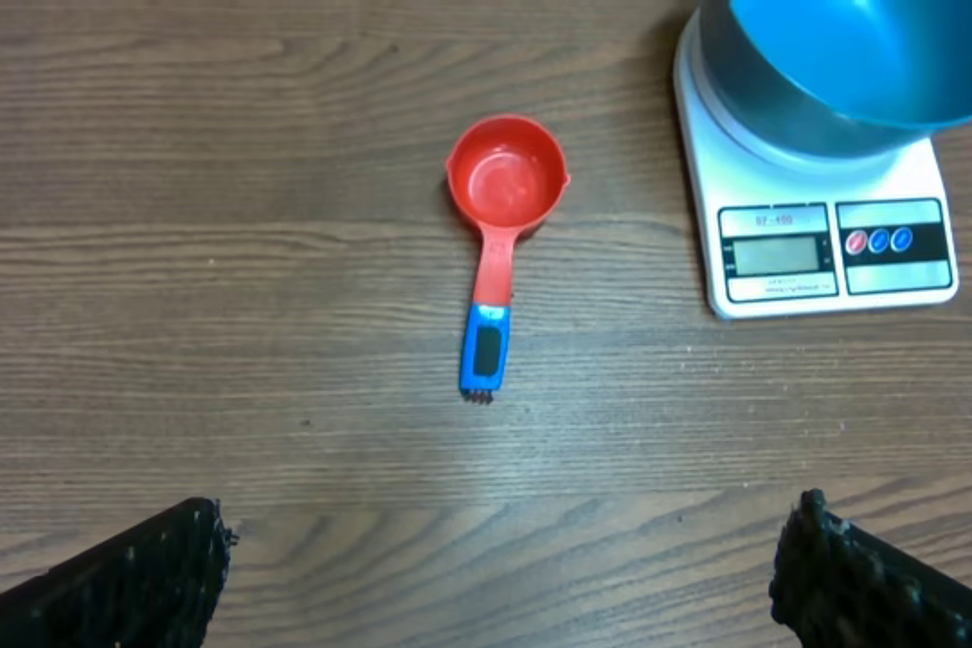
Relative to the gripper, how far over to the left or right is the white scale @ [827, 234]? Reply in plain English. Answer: 0.183 meters right or so.
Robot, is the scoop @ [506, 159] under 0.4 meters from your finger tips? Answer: Yes.
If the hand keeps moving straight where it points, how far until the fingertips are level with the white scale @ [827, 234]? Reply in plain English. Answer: Something like 0.256 meters.
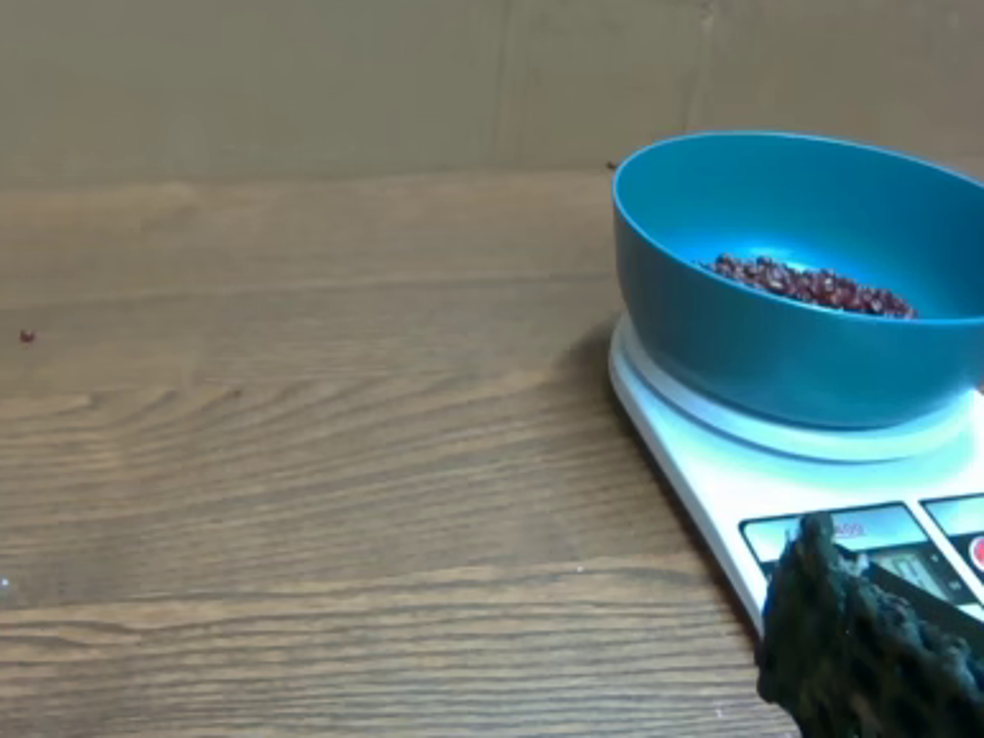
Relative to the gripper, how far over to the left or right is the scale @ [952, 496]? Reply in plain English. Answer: 0.210 meters right or so.
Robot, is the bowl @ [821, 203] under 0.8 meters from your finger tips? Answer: Yes.
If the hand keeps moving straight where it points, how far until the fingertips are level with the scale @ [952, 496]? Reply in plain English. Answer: Something like 0.170 meters.
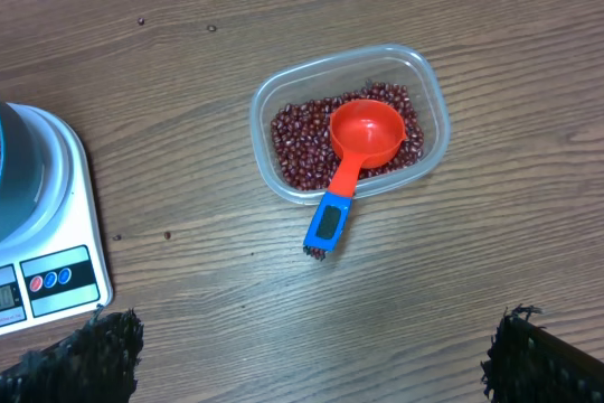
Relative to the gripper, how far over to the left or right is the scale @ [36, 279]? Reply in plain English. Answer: 0.273 meters left or so.
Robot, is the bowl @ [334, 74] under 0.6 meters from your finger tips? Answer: Yes.
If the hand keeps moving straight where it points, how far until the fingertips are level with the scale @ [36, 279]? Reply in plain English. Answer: Something like 0.207 meters.
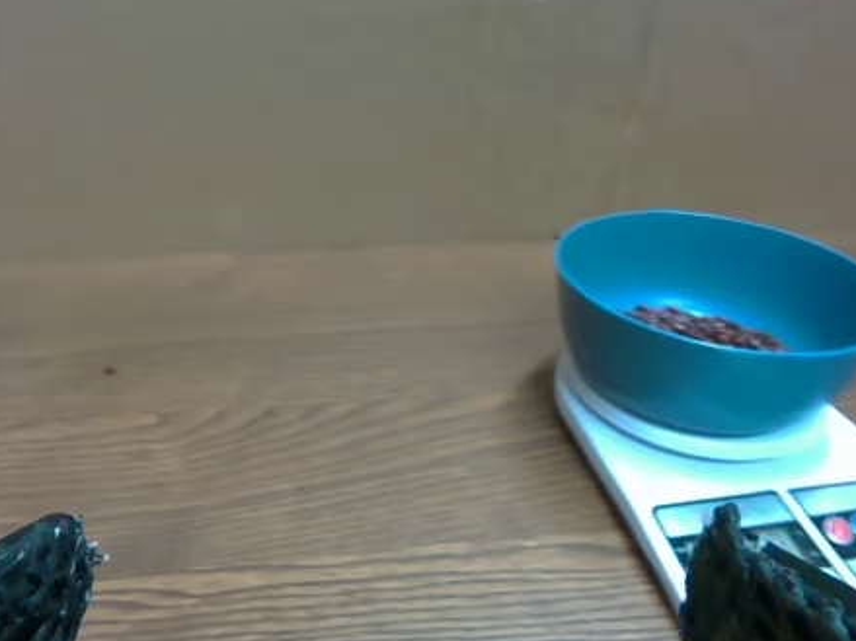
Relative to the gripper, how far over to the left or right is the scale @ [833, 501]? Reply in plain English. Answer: 0.209 meters right or so.
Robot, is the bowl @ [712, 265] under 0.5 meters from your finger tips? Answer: Yes.
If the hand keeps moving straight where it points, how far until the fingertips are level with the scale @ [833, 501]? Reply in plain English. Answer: Something like 0.164 meters.
